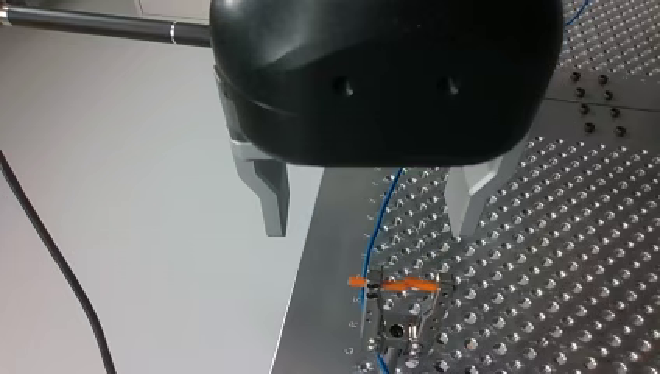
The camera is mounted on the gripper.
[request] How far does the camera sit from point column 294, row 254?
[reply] About 389 mm
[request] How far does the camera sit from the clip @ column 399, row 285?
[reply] About 176 mm
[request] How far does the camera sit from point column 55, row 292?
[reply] About 369 mm
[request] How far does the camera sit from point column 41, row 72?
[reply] About 566 mm
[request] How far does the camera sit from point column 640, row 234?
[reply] About 398 mm
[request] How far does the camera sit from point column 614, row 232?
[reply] About 401 mm
